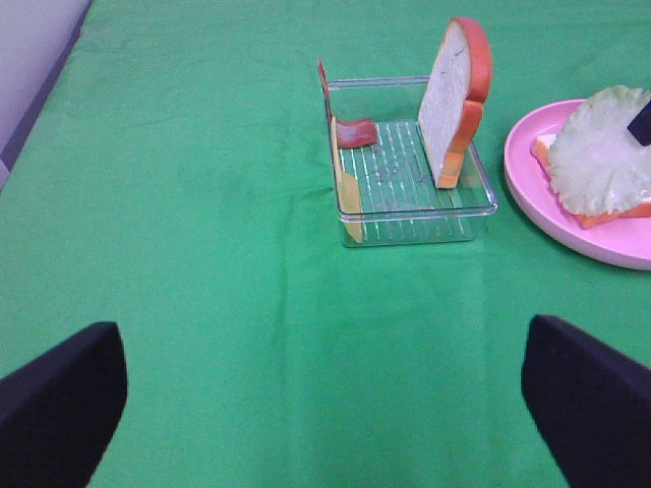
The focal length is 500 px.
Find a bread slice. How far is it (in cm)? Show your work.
Position in the image: (451, 112)
Edge pixels: (432, 170), (479, 23)
Apparent size = sqrt((479 - 432)**2 + (170 - 23)**2) = 154 px
True size ~ 13.7 cm
Distance = focal length * true size / apparent size = 500 * 13.7 / 154 = 44.5 cm
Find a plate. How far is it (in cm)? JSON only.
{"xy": [620, 241], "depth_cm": 44.1}
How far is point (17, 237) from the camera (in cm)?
45.1
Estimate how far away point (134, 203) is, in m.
0.478
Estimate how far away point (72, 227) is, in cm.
46.0
